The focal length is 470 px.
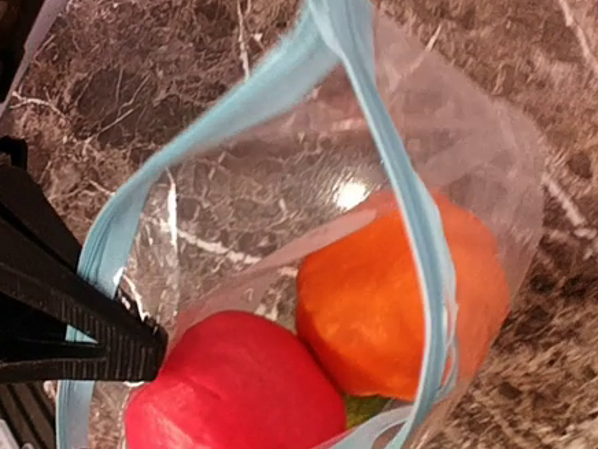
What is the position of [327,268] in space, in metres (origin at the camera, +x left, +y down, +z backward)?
(-0.010, 0.015, -0.166)

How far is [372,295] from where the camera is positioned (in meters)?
0.15

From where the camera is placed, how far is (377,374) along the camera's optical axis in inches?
5.84

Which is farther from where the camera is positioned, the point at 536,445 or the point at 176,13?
the point at 176,13

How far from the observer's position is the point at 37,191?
0.442 ft

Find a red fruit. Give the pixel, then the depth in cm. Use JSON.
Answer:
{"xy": [235, 409], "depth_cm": 13.3}

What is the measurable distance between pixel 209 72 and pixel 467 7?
202 mm

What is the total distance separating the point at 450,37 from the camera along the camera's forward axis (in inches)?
10.82

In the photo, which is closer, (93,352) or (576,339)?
(93,352)

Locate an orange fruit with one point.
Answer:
[399, 293]

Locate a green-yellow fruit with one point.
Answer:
[365, 409]

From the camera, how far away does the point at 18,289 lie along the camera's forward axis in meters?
0.11

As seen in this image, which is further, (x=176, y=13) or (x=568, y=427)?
(x=176, y=13)

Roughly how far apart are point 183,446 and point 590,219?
8.68 inches

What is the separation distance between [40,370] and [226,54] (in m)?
0.29

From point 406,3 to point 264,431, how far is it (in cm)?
28.0

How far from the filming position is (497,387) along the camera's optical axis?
0.22 m

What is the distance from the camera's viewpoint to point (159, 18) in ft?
1.34

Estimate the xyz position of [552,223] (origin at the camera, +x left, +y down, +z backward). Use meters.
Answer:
(-0.135, -0.002, -0.227)

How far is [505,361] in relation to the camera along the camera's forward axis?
221 millimetres
